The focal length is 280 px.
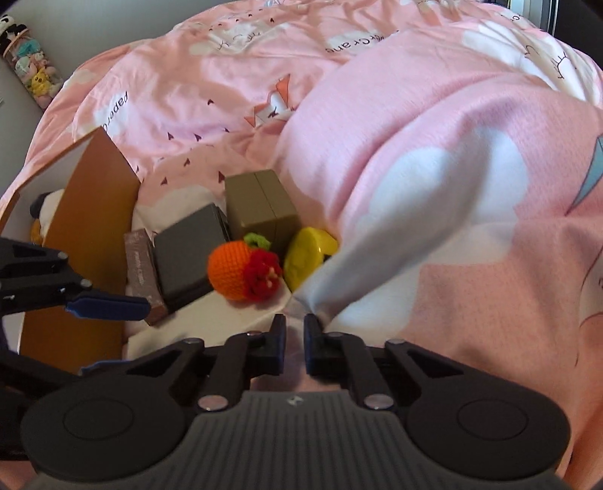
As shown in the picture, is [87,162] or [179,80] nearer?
[87,162]

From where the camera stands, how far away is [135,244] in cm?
23.4

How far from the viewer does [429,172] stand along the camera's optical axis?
0.11 m

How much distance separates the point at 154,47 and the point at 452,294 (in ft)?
2.42

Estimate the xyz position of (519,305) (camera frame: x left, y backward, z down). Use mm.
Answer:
(-79, -77, 18)

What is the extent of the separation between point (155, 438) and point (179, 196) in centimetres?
29.1

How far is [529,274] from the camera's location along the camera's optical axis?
0.255 ft

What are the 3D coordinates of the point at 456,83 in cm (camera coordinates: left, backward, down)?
(-10.7, -14.1, -11.4)

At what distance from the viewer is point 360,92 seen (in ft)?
0.62

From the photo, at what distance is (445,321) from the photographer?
97 mm

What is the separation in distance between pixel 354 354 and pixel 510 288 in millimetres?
65

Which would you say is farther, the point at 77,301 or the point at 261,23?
the point at 261,23

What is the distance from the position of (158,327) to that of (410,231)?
0.677ft

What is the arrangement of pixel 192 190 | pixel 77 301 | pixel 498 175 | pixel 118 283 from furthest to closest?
pixel 192 190
pixel 118 283
pixel 77 301
pixel 498 175

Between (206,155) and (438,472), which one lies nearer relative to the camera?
(438,472)

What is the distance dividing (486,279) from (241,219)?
0.16m

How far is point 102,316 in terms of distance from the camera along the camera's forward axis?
13.8 centimetres

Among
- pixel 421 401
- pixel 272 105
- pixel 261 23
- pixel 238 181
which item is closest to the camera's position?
pixel 421 401

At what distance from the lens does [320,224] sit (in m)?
0.22

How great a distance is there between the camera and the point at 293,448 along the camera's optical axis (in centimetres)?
4.2

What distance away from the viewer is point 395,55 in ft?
0.59

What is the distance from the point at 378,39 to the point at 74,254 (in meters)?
0.55

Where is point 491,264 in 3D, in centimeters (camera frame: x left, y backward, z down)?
(-7.9, -9.5, 0.4)
